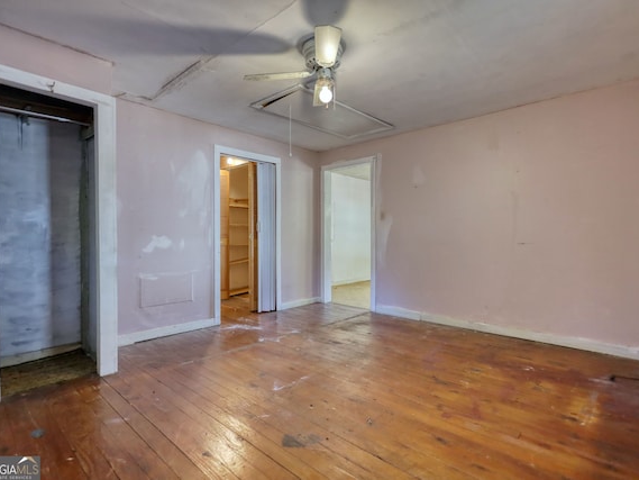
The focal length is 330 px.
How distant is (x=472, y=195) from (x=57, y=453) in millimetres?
4157

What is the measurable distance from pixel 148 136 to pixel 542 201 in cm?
425

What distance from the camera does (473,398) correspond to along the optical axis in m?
2.24

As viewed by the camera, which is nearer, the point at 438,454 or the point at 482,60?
the point at 438,454

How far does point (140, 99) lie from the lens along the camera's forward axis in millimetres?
3376

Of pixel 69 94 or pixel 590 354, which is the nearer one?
pixel 69 94

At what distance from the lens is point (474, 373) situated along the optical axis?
264 centimetres

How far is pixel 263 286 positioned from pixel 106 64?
3.11 metres

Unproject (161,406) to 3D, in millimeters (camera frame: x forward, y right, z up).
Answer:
(2183, -1041, -1095)

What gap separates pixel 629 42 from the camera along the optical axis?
7.42ft

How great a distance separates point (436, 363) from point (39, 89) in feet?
12.2

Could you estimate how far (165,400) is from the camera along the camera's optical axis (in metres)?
2.26

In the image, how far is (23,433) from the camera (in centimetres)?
186

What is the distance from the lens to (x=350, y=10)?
1950mm

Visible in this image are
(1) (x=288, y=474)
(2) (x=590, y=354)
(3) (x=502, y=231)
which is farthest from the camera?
(3) (x=502, y=231)

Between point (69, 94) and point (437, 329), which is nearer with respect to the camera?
point (69, 94)

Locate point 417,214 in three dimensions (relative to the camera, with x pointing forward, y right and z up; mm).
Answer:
(4345, 1312, 346)

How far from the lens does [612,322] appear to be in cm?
298

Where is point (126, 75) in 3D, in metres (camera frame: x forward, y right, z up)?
(2.87, -1.66, 1.41)

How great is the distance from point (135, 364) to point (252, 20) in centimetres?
286

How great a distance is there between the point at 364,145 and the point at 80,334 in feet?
13.6

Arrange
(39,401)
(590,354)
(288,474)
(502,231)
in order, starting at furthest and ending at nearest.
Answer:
1. (502,231)
2. (590,354)
3. (39,401)
4. (288,474)

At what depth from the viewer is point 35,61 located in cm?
232
